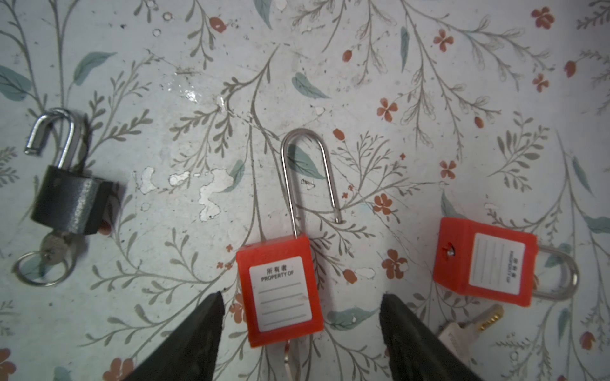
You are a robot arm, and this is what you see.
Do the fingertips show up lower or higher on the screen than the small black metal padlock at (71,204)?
Lower

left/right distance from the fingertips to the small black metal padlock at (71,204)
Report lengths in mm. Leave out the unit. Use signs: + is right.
-119

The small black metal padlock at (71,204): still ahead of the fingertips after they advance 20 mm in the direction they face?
Yes

